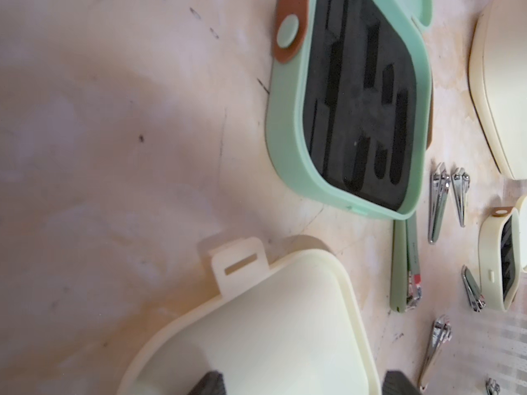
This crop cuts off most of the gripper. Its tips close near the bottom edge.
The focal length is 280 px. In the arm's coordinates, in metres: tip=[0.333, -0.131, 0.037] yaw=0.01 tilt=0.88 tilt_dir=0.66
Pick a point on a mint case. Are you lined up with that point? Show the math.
Mint case: at (347, 92)
Going straight down, the gripper lands at: (257, 361)
Offset right in the picture: about 0.040 m
Offset up in the picture: about 0.112 m
Picture right, in the arm's axes = (cos(yaw), sin(yaw)) = (cos(0.01), sin(0.01)) = (1.000, 0.010)
Picture up, in the arm's axes = (-sin(yaw), cos(yaw)) = (-0.010, 1.000)
Move = offset right * picture right + offset up * picture up = 0.040 * (1.000, 0.010) + 0.112 * (-0.010, 1.000) = (0.039, 0.112) m
Target = tip + move = (0.333, -0.131) + (0.039, 0.112) = (0.372, -0.019) m
Length of the move = sqrt(0.039^2 + 0.112^2) = 0.119 m
Lined up (within 0.02 m)? 0.119 >= 0.02, so no
